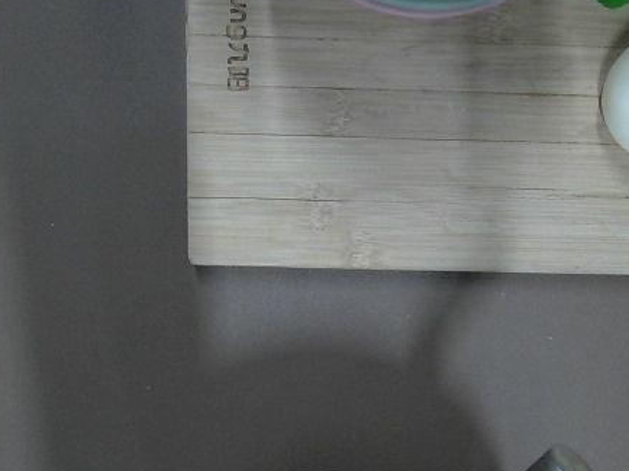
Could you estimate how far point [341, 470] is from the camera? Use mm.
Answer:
It's roughly 357 millimetres from the lens.
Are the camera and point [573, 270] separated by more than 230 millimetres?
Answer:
Yes
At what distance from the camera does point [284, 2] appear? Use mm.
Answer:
Estimated at 303 millimetres.
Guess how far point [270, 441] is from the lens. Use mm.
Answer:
Close to 355 millimetres.
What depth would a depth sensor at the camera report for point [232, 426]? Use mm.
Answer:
Looks like 355 millimetres.
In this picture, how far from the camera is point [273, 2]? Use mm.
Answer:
303 millimetres.
